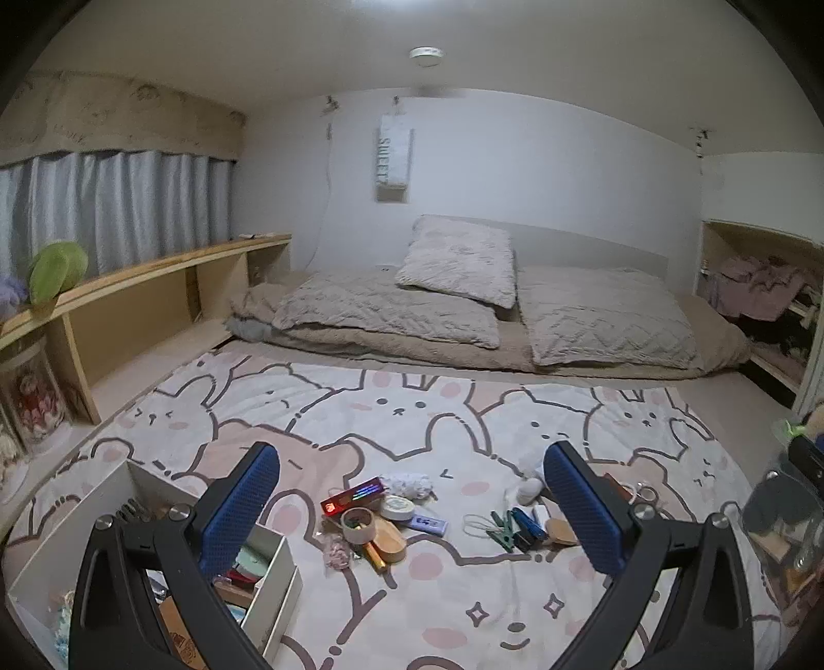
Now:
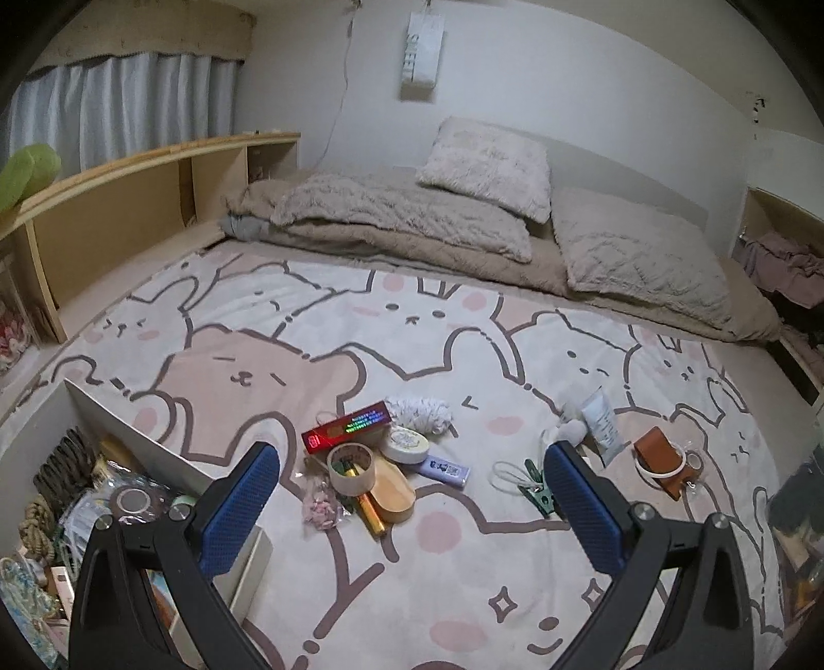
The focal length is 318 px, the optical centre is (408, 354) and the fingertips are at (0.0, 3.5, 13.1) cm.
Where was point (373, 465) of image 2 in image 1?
[374, 522]
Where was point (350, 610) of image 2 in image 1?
[363, 623]
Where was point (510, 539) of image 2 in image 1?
[480, 569]
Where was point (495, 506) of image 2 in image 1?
[468, 546]
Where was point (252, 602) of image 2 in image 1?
[289, 621]
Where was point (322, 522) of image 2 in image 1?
[339, 564]
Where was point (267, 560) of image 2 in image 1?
[299, 591]
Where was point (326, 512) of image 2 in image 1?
[341, 556]
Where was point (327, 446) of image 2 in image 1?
[339, 511]
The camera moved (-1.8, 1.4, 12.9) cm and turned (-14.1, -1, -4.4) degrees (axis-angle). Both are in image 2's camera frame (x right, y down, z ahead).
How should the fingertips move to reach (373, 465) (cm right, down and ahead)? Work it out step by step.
Same point in image 1: (374, 522)
Lens distortion: too large to triangulate
Depth ≈ 27.8 cm
Right of the camera ≈ -3.2 cm
Down from the camera ≈ 10.2 cm
From the fingertips = (right, down, depth) − fingertips = (-3.2, 10.2, 27.8) − (0.0, 3.5, 13.1) = (-3.2, 6.7, 14.7) cm
Between the fingers? no
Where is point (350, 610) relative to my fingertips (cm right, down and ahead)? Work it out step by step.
Same point in image 1: (363, 623)
Lens distortion: too large to triangulate
Depth ≈ 19.7 cm
Right of the camera ≈ -4.8 cm
Down from the camera ≈ 21.3 cm
From the fingertips = (right, down, depth) − fingertips = (-4.8, 21.3, 19.7) − (0.0, 3.5, 13.1) = (-4.8, 17.8, 6.6) cm
Between the fingers? no
